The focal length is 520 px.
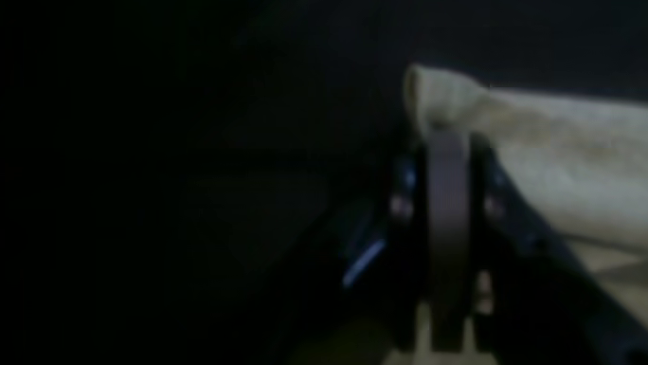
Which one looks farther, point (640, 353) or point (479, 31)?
point (479, 31)

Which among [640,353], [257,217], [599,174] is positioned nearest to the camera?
[640,353]

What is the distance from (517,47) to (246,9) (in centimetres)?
10.2

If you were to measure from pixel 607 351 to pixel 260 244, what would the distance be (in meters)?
0.15

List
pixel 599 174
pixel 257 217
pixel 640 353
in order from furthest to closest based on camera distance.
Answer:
pixel 257 217, pixel 599 174, pixel 640 353

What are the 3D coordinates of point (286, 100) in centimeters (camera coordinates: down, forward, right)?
(-3.0, 19.9, -1.3)

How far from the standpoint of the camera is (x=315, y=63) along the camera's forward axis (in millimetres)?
197

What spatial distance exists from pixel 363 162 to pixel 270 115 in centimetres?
4.0

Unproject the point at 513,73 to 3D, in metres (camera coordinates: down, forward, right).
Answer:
(-0.039, 0.174, 0.066)

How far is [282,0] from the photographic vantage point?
202 mm

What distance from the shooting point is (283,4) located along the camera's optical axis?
0.662ft

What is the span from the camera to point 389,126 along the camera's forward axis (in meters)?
0.18

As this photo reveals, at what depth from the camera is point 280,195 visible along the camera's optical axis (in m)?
0.20

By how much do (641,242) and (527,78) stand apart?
0.07 metres

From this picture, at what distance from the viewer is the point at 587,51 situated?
0.550 feet

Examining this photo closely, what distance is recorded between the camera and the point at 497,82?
175 millimetres

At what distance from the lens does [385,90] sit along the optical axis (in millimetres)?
187

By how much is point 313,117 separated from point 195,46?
0.05 m

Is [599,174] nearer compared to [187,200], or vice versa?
[599,174]

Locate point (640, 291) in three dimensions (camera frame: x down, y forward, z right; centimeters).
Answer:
(3.5, 14.5, 9.9)

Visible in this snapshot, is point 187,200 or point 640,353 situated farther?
point 187,200

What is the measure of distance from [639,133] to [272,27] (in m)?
0.14

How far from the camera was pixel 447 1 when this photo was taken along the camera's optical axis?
184mm
